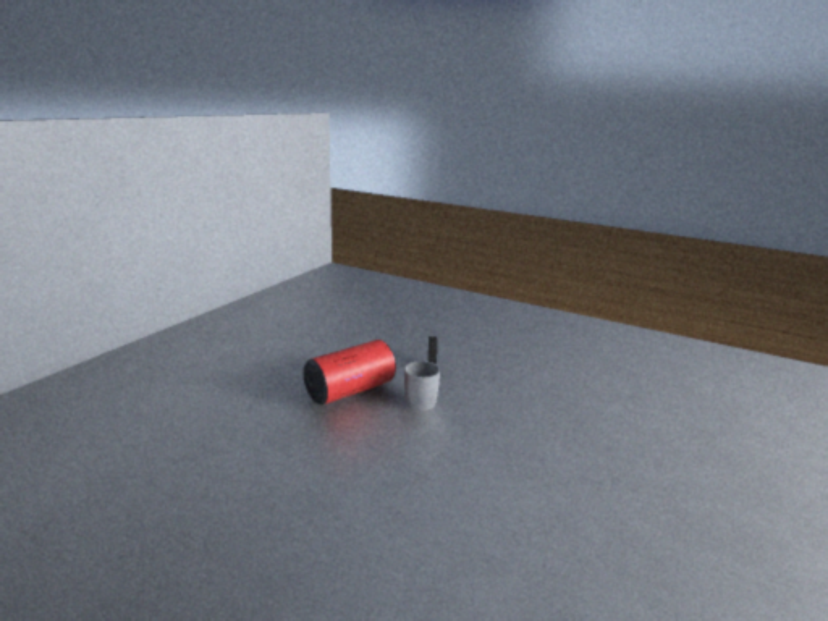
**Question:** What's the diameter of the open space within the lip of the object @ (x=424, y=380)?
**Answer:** 4.6 cm

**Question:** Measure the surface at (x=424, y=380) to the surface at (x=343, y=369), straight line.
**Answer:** 11.2 cm

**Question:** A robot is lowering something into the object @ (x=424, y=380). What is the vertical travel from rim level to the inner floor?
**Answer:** 5.2 cm

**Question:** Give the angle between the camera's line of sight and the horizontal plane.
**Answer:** 22 deg

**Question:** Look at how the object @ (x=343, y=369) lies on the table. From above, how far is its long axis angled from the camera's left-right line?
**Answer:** 39 deg

